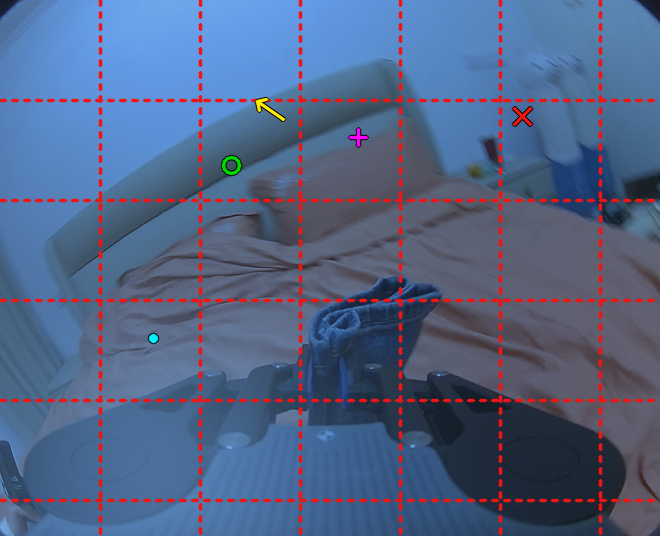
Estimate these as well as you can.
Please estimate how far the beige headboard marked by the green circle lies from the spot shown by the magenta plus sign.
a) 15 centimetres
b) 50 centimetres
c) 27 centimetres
b)
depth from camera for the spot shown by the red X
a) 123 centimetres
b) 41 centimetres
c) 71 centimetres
a)
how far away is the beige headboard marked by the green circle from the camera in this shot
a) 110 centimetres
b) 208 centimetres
a)
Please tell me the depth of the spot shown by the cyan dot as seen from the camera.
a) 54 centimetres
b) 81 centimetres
b)
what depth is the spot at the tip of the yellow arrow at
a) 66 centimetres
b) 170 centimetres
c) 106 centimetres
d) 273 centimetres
c)
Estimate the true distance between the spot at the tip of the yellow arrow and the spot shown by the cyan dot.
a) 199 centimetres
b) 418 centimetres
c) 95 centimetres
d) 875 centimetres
c)
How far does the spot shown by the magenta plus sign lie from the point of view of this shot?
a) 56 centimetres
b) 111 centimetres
b)
